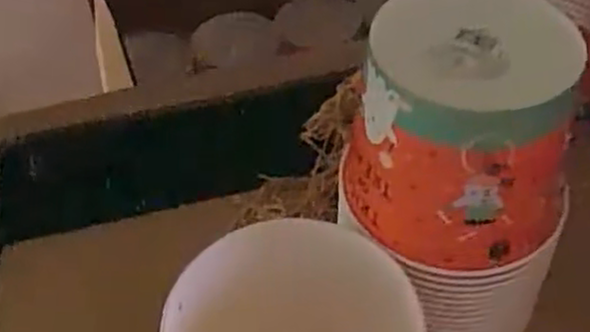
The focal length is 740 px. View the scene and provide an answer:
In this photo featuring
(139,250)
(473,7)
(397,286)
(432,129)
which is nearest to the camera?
(432,129)

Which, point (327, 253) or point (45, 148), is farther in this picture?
point (45, 148)

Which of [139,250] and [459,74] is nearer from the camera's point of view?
[459,74]

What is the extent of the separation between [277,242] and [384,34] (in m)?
0.17

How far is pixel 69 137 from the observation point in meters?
0.81

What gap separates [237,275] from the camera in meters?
0.54

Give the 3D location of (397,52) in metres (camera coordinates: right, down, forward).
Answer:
(0.063, -0.069, 0.451)

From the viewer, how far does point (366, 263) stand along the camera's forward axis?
1.710 ft

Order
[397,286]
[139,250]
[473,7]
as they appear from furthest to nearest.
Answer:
[139,250] > [397,286] > [473,7]

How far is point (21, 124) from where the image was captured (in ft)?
2.64

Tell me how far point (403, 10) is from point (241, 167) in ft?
1.20

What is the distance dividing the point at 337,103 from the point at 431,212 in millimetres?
293

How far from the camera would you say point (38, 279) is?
2.562 ft

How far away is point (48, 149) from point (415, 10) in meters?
0.49

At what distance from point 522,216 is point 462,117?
0.09m

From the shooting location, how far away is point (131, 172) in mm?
812

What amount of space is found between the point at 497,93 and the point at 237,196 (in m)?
0.34

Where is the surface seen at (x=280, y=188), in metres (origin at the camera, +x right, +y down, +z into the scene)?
(-0.014, 0.021, 0.714)

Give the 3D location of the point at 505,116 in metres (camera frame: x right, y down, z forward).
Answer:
(0.118, -0.028, 0.415)

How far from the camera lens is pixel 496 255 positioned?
0.48 m

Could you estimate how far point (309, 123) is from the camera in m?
0.76

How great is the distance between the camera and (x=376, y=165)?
473mm

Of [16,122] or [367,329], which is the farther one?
[16,122]
